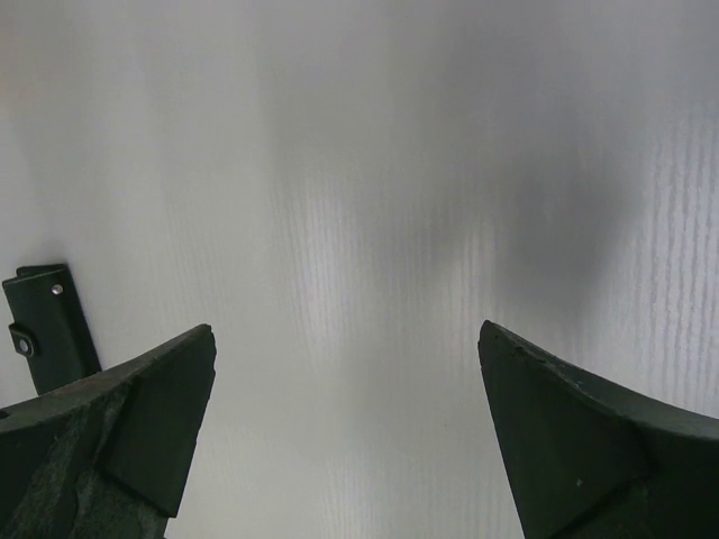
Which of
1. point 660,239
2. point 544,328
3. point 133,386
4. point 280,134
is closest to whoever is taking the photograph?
point 133,386

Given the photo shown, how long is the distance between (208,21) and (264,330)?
161mm

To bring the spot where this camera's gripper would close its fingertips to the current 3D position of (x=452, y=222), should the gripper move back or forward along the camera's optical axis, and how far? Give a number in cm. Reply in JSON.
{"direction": "forward", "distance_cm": 3.7}

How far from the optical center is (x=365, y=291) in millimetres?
213

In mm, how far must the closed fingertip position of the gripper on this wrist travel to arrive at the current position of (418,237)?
65

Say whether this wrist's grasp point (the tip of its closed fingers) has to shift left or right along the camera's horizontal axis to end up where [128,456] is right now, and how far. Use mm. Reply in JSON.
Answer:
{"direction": "left", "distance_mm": 44}

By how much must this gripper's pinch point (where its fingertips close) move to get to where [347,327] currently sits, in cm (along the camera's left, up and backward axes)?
(0.2, -0.7, -7.4)

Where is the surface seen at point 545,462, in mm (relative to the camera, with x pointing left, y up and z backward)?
(-42, -43, -100)

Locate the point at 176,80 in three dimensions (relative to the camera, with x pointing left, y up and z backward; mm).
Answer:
(97, 103, -232)

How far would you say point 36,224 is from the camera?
1.065 feet

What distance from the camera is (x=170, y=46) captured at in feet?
0.751

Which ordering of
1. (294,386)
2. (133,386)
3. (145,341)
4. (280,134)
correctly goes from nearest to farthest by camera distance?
1. (133,386)
2. (280,134)
3. (294,386)
4. (145,341)

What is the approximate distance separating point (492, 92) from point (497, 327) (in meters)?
0.090

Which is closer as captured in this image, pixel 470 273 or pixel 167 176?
pixel 470 273

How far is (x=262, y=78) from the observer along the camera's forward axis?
0.686ft

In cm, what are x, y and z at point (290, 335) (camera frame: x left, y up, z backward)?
(3.8, -3.4, -24.1)

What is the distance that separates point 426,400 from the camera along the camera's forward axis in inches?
8.39

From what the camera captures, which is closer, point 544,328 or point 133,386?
point 133,386

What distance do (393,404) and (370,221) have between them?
0.093 metres

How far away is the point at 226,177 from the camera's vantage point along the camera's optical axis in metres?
0.233

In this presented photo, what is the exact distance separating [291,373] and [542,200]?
6.25 inches

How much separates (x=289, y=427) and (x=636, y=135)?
0.733 ft

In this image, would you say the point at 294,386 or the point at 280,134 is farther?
the point at 294,386

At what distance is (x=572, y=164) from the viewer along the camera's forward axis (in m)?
0.160

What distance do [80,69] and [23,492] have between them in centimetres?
28.1

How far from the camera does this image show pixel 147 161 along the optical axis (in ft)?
0.842

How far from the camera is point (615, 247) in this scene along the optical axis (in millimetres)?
161
